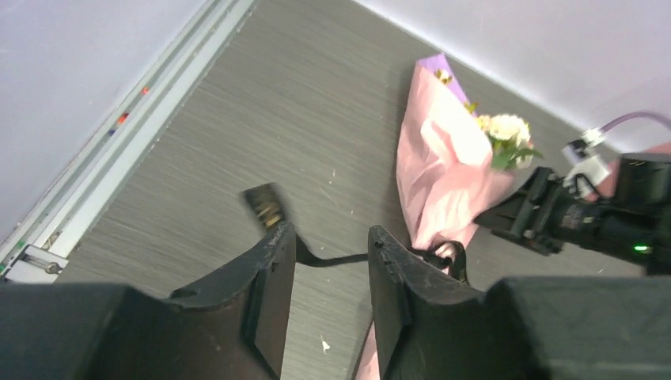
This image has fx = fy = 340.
Relative to the camera, point (420, 245) sits at a depth of 0.437 metres.
The distance from the camera to point (286, 104) comes out to 0.549 metres.
Seen from the camera, point (404, 245) lies at a depth of 0.522 metres.
From the lens, point (101, 47) is about 0.420 metres away.
